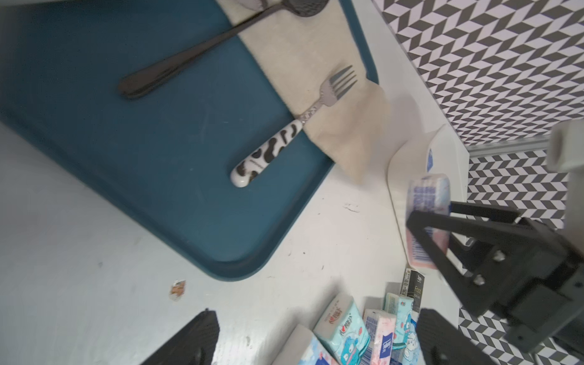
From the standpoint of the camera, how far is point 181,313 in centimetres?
15.5

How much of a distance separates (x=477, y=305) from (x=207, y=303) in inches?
8.02

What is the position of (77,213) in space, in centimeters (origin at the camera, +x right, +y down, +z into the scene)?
(-12.1, 1.7, 12.6)

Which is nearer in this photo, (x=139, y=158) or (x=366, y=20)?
(x=139, y=158)

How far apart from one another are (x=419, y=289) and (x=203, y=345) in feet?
1.371

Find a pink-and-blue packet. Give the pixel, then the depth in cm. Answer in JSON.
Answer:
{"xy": [427, 192], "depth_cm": 18.6}

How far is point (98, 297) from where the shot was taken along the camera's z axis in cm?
13.0

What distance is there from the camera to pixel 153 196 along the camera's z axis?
0.146 meters

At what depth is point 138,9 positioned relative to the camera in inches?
5.67

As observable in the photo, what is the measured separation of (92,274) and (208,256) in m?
0.064

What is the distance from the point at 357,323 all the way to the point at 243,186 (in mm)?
202

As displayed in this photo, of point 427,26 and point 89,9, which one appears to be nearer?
point 89,9

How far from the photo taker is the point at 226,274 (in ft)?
0.546

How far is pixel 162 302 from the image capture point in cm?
14.9

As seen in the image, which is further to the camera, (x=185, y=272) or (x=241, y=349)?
(x=241, y=349)

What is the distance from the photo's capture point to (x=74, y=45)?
0.414 ft

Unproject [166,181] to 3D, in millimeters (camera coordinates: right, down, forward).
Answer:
(-85, 0, 150)

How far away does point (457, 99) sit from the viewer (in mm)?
523
